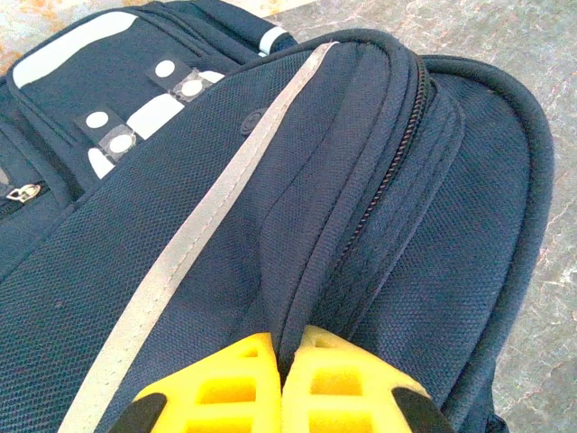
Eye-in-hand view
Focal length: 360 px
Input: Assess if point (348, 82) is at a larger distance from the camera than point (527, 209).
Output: yes
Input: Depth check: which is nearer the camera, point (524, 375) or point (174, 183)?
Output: point (174, 183)
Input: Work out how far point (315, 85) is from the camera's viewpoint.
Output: about 13.3 cm
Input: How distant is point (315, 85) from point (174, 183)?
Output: about 6.7 cm
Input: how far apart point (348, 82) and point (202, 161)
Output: about 6.4 cm
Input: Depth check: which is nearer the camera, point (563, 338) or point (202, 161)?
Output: point (202, 161)
